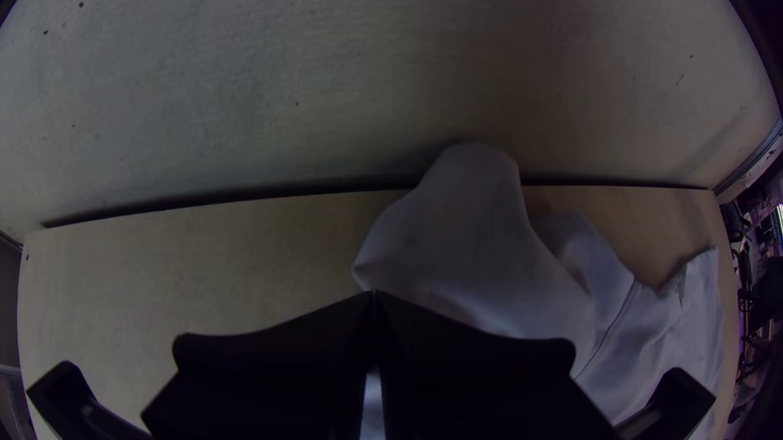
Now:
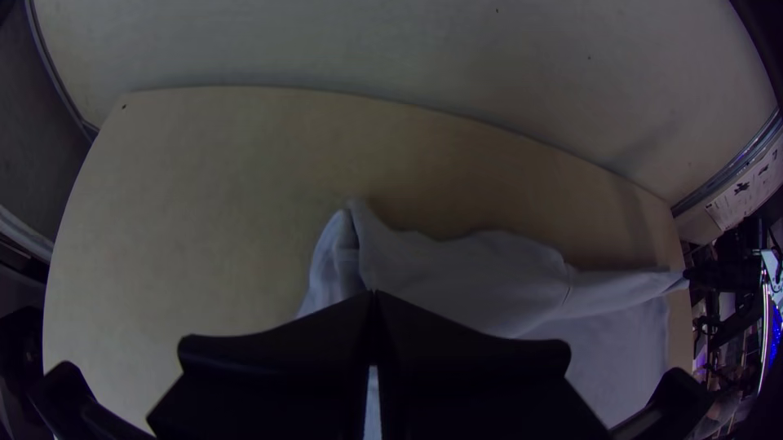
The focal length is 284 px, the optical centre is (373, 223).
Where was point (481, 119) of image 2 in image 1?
[529, 166]
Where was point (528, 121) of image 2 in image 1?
[598, 154]
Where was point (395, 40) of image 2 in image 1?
[331, 57]
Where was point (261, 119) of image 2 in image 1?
[141, 288]
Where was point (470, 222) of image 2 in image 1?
hidden
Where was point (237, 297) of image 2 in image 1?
out of view
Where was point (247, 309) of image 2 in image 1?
out of view
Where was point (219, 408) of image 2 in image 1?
on the gripper
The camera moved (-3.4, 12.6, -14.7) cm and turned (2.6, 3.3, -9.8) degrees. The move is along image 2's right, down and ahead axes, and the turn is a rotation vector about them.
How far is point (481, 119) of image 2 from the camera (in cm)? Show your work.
In image 1: (529, 166)
Lens distortion: too large to triangulate
Depth by eye ≈ 34.2 cm
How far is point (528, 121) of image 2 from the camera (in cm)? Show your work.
In image 1: (598, 154)
Lens distortion: too large to triangulate
Depth by eye ≈ 33.3 cm
